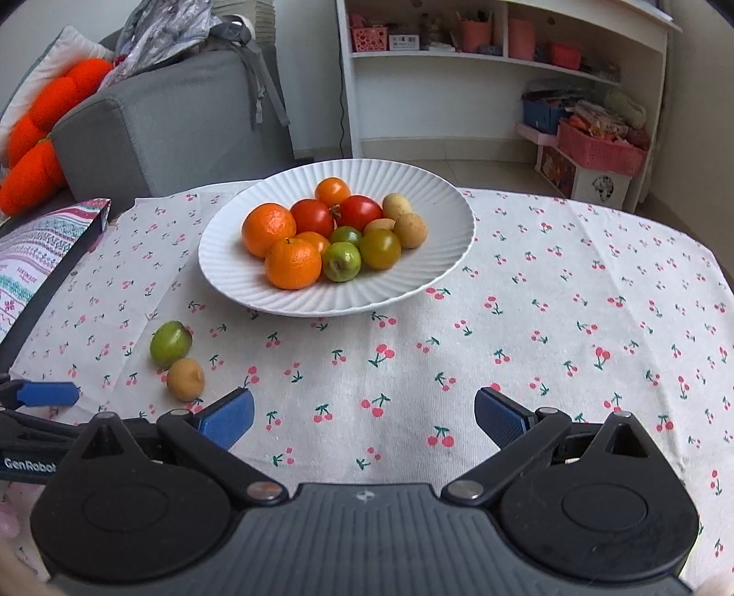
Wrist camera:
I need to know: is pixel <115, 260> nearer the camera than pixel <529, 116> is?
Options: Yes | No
Yes
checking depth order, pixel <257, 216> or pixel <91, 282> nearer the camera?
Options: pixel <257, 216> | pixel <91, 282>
pixel <257, 216>
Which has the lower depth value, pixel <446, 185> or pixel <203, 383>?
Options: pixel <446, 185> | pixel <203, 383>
pixel <203, 383>
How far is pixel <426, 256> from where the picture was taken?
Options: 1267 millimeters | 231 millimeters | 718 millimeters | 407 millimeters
231 millimeters
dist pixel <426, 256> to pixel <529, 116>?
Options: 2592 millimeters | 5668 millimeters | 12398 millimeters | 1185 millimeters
1185 millimeters
